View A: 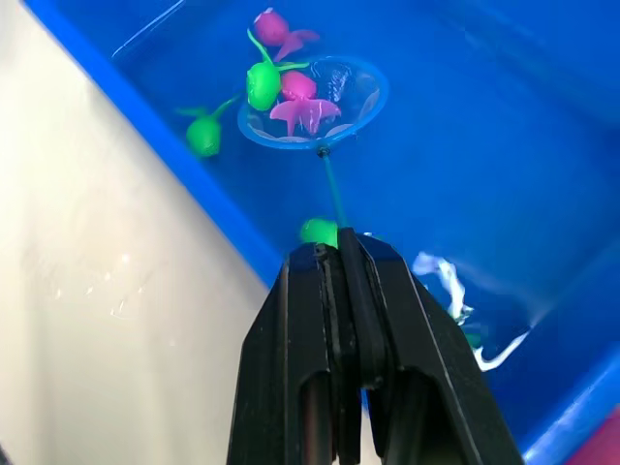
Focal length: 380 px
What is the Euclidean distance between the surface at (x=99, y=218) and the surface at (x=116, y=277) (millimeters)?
40mm.
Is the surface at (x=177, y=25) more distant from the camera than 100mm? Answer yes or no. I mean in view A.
Yes.
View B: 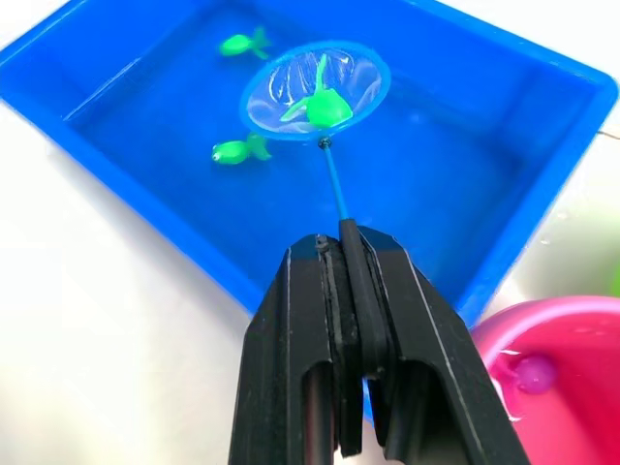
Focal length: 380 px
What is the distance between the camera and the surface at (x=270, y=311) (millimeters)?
66mm.
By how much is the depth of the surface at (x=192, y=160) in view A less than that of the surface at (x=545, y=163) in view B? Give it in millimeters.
59mm.
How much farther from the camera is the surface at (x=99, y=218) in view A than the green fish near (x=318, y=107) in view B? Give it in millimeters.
42mm.
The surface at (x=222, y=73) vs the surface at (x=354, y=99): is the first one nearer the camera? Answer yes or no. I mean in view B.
No.
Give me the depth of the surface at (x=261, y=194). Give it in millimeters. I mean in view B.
238mm.
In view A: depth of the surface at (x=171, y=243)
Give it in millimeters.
212mm.
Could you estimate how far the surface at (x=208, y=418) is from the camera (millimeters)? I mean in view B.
203mm.
